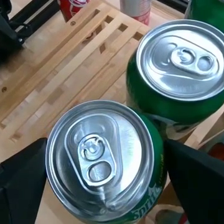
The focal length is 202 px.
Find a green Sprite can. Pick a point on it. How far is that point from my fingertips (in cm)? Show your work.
Where the fingertips would meet: at (111, 146), depth ≈ 10.9 cm
Green Sprite can: at (104, 163), depth ≈ 8.7 cm
Ahead = object depth − fingertip depth = 8.7 − 10.9 = -2.2 cm
Right of the fingertips ≈ -0.5 cm
Down from the fingertips ≈ 0.4 cm
Distance = √(ahead² + right² + down²) = √((-2.2)² + (-0.5)² + 0.4²) = 2.3 cm
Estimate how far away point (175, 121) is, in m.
0.120
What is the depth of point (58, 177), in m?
0.090
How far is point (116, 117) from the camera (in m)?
0.096
